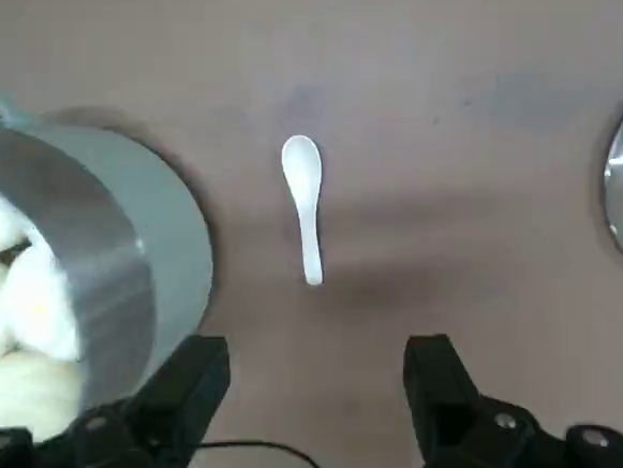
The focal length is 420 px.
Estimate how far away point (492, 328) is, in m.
0.422
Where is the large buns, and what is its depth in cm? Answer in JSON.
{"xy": [31, 307], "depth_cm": 23.3}
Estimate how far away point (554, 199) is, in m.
0.401
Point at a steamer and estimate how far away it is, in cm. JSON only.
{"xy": [161, 232], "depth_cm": 30.9}
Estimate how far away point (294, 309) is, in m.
0.420
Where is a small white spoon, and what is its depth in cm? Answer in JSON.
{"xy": [305, 205], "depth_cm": 39.9}
